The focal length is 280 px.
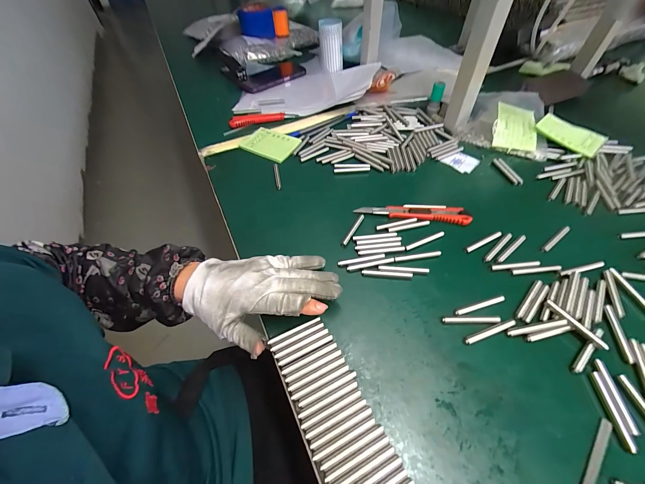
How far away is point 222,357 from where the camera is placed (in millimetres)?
439

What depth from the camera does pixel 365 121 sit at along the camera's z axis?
1.775 feet

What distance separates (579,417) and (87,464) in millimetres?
362

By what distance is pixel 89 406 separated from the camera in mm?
178

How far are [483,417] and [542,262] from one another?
19.9cm

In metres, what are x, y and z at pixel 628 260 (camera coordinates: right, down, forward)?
(0.369, 0.022, 0.334)

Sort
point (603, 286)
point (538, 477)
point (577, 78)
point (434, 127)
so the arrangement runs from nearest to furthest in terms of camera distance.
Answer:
point (538, 477)
point (603, 286)
point (434, 127)
point (577, 78)

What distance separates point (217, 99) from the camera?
87.8 centimetres

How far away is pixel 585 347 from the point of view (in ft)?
0.885

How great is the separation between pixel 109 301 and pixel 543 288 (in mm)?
485

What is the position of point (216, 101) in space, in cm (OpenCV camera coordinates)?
(-34.1, -45.0, 89.2)

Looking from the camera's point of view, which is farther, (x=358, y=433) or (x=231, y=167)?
(x=231, y=167)

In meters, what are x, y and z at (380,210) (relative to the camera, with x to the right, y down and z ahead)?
(0.082, -0.045, 0.393)

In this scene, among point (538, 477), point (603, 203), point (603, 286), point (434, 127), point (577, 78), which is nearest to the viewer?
point (538, 477)

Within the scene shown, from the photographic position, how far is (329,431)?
232mm

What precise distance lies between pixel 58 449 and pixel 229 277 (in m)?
0.166

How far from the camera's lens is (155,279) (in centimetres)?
28.9

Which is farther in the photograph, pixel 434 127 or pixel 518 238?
pixel 434 127

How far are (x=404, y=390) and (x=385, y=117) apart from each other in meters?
0.480

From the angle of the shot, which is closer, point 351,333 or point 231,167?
point 351,333

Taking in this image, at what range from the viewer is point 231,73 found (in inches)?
30.00

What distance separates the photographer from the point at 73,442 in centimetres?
15.4

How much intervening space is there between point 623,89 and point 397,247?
2.327ft
